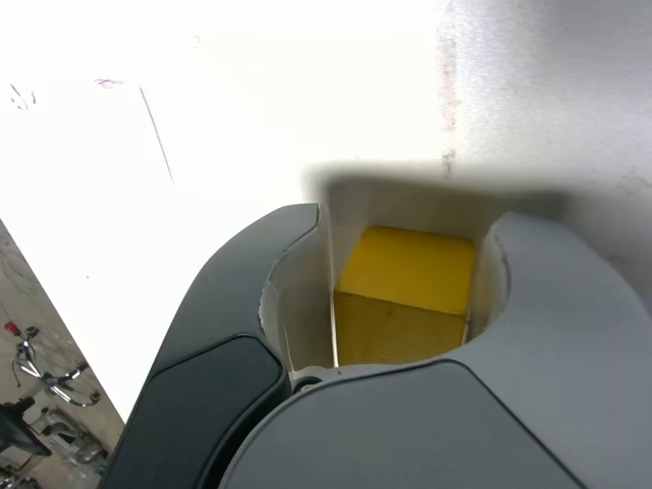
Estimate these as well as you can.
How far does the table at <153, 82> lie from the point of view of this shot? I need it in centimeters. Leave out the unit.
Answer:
15.5
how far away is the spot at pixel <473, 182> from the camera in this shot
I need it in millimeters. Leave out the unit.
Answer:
129
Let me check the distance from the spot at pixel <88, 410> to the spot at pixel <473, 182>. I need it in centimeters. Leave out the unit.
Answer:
328.6
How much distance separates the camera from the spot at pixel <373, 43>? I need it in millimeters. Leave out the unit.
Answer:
117
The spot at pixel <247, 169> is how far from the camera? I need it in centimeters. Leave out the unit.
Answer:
16.1
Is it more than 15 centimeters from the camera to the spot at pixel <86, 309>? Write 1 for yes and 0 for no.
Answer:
1
